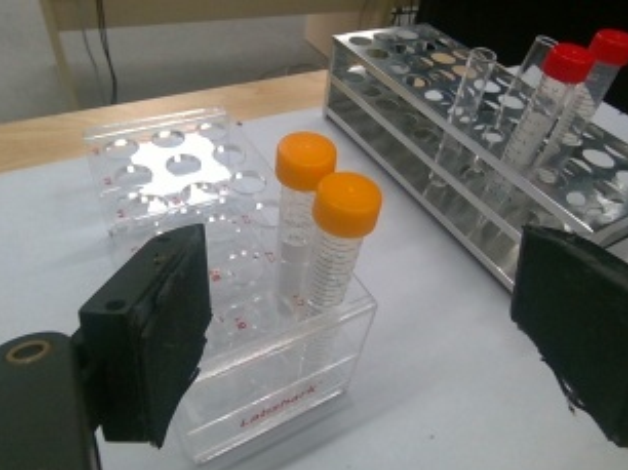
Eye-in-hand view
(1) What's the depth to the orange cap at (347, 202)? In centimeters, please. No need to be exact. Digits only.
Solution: 13
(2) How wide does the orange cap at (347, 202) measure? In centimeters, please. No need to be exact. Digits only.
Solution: 2
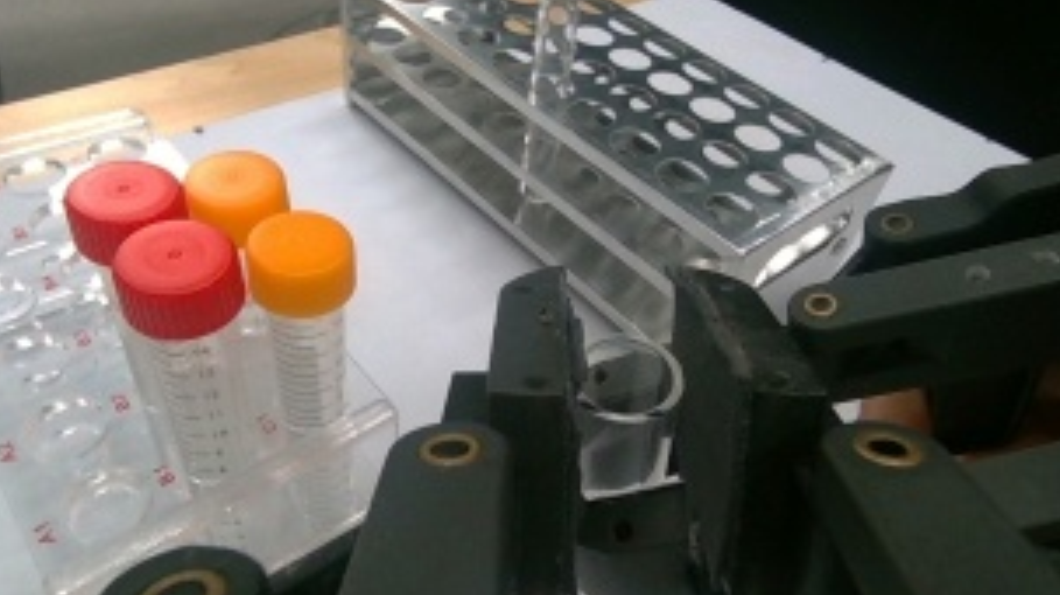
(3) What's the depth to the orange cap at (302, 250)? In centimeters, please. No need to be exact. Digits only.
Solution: 15
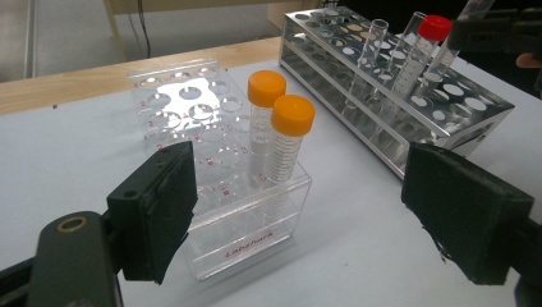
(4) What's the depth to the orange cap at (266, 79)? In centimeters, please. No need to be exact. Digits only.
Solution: 15
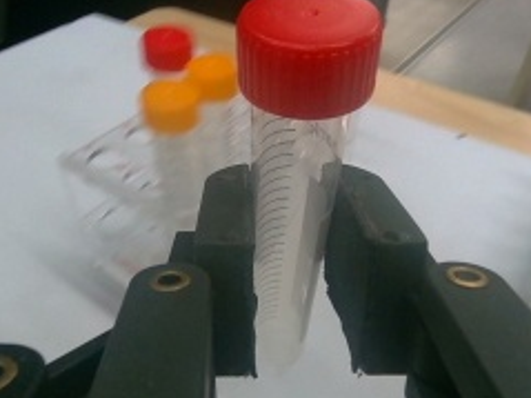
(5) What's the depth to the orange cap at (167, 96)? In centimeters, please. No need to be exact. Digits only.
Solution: 17
